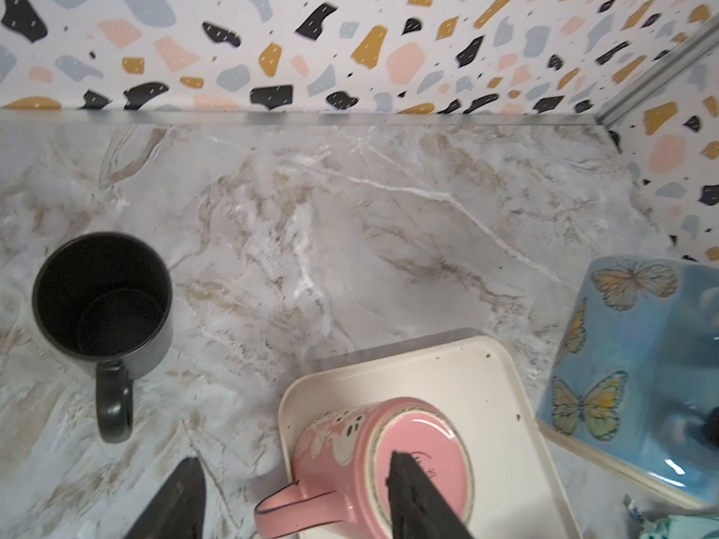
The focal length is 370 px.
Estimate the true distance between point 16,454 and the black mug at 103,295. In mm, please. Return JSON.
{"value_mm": 121}
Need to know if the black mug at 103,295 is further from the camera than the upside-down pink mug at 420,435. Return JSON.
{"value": true}
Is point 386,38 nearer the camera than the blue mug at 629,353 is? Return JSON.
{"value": false}
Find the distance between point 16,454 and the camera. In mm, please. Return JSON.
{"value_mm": 236}
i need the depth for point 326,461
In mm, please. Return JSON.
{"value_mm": 259}
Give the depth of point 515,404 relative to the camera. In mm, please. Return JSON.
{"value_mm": 439}
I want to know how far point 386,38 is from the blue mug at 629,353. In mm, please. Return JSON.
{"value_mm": 389}
